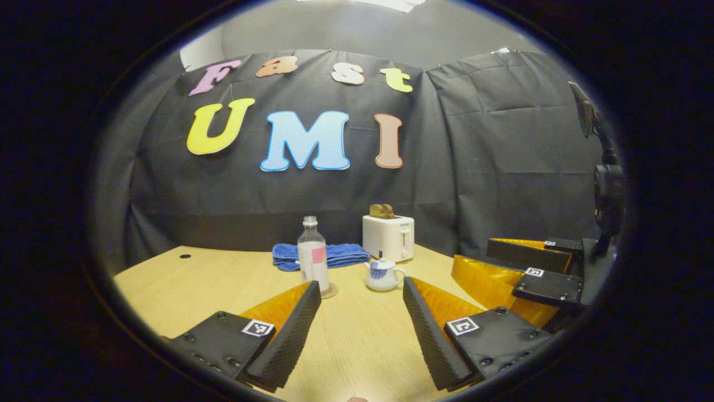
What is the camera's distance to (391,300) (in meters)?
0.357

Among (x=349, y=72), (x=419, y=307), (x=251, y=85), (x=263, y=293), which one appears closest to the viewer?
(x=419, y=307)

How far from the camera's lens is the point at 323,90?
28.67 inches

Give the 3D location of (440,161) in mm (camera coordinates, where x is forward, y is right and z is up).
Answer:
(878, 457, 276)

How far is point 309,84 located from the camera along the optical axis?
0.703 metres

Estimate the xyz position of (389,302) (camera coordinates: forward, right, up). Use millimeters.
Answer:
(349, 74, -253)

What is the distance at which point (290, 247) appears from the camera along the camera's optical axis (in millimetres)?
633

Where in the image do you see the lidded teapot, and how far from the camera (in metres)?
(384,276), 0.397 metres

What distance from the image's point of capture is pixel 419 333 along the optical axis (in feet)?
0.252

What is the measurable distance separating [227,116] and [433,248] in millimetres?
1315

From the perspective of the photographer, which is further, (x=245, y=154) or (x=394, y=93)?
(x=394, y=93)

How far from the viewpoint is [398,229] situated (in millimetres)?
585

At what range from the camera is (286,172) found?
693 millimetres

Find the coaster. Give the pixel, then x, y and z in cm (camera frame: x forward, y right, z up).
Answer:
(329,291), at (39.6, -6.9, -24.6)

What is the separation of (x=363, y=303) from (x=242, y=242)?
1.980 feet

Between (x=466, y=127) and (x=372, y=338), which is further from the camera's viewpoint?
(x=466, y=127)

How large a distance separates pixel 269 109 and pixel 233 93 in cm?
29.4

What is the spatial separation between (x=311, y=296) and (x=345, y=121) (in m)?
0.845

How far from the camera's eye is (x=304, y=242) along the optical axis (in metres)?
0.365

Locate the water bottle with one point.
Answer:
(313, 253)
